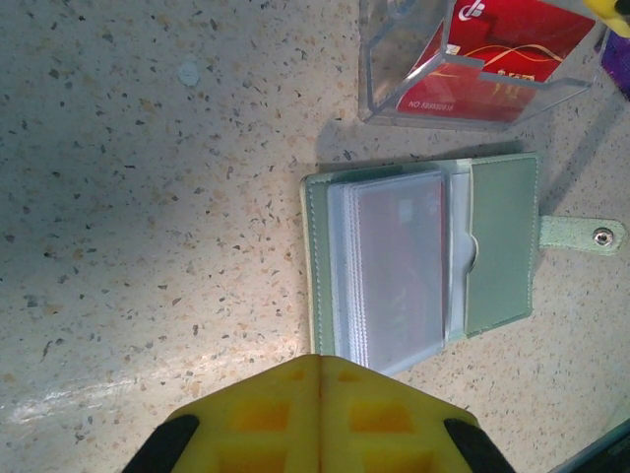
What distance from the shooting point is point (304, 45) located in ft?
0.50

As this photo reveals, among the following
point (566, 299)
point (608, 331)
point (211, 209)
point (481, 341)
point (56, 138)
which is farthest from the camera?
point (608, 331)

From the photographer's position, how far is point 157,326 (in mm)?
142

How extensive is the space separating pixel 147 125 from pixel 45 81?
0.03 m

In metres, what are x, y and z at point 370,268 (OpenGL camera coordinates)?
(0.025, -0.014, -0.171)

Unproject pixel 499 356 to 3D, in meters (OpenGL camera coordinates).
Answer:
(0.124, -0.081, -0.256)

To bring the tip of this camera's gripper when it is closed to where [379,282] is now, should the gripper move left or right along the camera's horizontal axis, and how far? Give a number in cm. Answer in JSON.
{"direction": "right", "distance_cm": 2.8}

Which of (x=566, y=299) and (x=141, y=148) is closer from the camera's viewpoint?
(x=141, y=148)

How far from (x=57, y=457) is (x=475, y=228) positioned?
21.0 cm

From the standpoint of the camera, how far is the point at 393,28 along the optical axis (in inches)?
6.79

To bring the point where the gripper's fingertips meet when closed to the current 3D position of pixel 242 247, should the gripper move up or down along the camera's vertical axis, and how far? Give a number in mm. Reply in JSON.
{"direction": "up", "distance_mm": 29}

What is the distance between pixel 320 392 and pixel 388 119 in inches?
5.54

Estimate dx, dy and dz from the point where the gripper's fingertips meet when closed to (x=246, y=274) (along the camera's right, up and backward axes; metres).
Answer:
(-0.029, 0.019, -0.063)

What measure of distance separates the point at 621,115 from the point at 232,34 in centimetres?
30.3

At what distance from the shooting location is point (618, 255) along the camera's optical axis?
0.32 metres

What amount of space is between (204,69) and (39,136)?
0.06 meters

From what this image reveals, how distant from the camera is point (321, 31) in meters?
0.16

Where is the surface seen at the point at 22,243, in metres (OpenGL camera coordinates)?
(-0.091, -0.002, -0.117)

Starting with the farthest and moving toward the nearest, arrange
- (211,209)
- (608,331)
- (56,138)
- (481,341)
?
(608,331)
(481,341)
(211,209)
(56,138)

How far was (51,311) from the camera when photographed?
124mm

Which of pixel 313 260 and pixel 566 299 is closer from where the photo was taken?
pixel 313 260

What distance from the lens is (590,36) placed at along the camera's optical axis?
0.25 metres

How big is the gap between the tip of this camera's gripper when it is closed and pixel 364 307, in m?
0.08

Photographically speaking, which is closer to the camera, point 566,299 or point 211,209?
point 211,209

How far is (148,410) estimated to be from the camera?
0.474 ft

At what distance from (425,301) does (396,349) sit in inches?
1.11

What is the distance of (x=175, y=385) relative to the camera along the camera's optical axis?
0.487 ft
